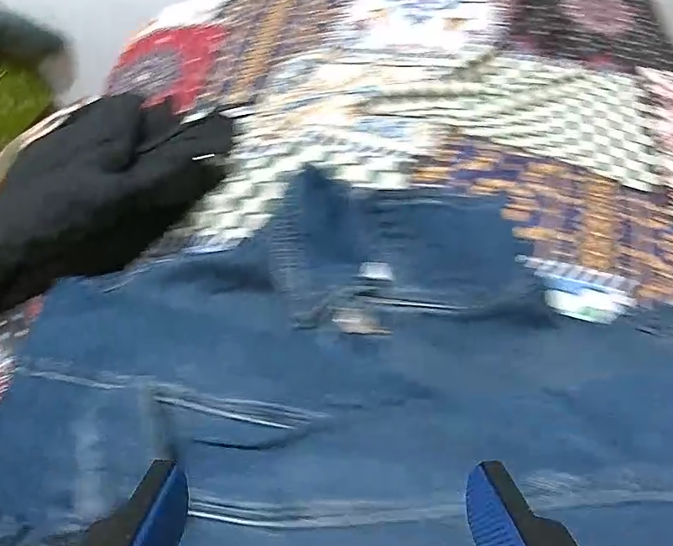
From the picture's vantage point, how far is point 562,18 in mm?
560

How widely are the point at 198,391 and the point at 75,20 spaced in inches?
66.60

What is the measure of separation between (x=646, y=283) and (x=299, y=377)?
0.252 m

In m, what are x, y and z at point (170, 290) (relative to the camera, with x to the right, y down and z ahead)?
(-0.126, 0.012, 0.384)

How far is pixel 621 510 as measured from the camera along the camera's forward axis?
0.172 metres

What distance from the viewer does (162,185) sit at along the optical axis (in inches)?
15.95

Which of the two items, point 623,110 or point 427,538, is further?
point 623,110

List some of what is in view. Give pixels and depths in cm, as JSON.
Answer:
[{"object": "jacket", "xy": [423, 393], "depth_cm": 28.3}]

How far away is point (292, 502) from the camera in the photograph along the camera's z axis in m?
0.242

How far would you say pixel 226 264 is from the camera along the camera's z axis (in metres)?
0.374

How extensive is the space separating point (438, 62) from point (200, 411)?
17.76 inches

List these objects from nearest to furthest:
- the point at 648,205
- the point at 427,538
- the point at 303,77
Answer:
the point at 427,538
the point at 648,205
the point at 303,77

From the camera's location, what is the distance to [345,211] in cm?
37.1

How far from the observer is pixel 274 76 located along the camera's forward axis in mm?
594

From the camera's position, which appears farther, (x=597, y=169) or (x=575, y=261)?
(x=597, y=169)

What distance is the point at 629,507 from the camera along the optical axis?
0.171 meters

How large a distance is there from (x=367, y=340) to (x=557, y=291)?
13.7 centimetres

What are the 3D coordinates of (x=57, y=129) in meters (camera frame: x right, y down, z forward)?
(-0.337, -0.188, 0.558)
